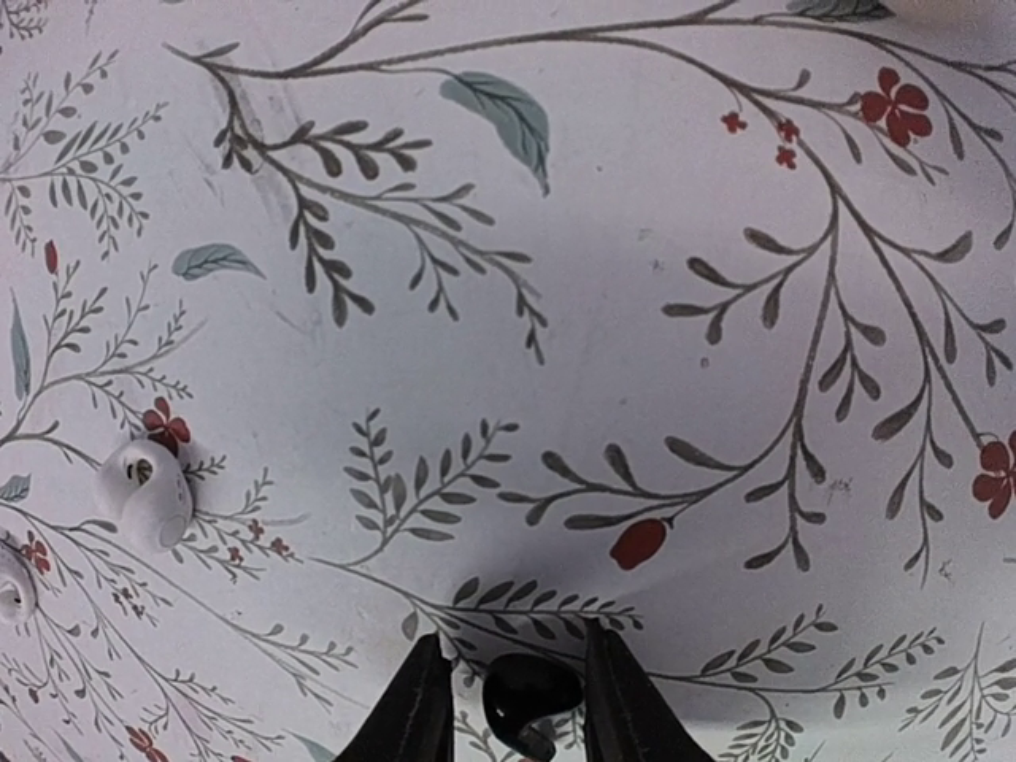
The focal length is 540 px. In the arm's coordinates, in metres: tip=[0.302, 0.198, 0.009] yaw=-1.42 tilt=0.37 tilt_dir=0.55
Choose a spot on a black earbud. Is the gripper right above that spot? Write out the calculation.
Black earbud: pixel (527, 689)
Where the gripper would land: (519, 648)
Gap right in the image ≈ 0.002 m
Gap up in the image ≈ -0.008 m
Image right, in the arm's axes = (cos(yaw), sin(yaw)) = (cos(-1.42), sin(-1.42)) = (0.150, -0.989)
Image up, in the arm's axes = (-sin(yaw), cos(yaw)) = (0.989, 0.150)
Move = gap right × image right + gap up × image up = 0.002 × (0.150, -0.989) + (-0.008) × (0.989, 0.150) = (-0.008, -0.003) m
New position = tip + move = (0.302, 0.198) + (-0.008, -0.003) = (0.294, 0.195) m
Distance to move = √((-0.008)² + (-0.003)²) = 0.009 m
Lined up (within 0.02 m)? 0.009 < 0.02, so yes
